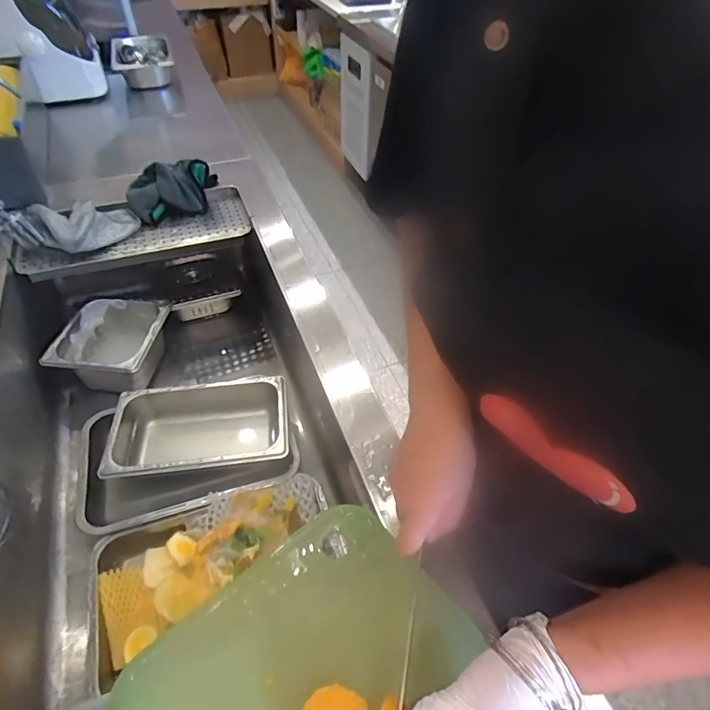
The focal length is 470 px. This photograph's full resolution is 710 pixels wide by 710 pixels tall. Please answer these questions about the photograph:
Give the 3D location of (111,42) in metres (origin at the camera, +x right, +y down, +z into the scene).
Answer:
(-0.736, -0.944, 1.419)

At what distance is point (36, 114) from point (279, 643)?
1.368m

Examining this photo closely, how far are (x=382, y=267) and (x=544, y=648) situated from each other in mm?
2056

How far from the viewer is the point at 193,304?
0.891 m

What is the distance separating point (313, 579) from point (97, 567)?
324 mm

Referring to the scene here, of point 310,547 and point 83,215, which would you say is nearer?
point 310,547

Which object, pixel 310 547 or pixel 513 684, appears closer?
pixel 513 684

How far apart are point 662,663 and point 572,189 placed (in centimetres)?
30.5

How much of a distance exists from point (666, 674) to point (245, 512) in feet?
1.519

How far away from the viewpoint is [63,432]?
2.422 feet

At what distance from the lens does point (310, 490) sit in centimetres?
64.3

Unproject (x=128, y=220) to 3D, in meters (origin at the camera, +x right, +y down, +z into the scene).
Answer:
(-0.391, -0.233, 0.812)

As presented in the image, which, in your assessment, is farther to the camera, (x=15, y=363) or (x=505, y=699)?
(x=15, y=363)

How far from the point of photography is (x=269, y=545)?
1.963 ft

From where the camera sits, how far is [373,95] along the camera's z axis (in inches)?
86.41

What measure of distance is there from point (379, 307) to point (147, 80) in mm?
1059

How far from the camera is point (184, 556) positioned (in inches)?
23.14

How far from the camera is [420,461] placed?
38.5cm

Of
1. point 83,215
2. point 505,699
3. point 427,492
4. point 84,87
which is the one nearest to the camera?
point 505,699

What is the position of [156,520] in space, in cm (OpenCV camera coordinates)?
(-26.0, 21.8, 61.7)

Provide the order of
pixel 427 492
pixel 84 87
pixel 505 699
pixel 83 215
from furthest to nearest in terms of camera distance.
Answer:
1. pixel 84 87
2. pixel 83 215
3. pixel 427 492
4. pixel 505 699

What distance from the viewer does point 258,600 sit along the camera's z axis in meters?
0.409

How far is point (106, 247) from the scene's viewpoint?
2.542ft
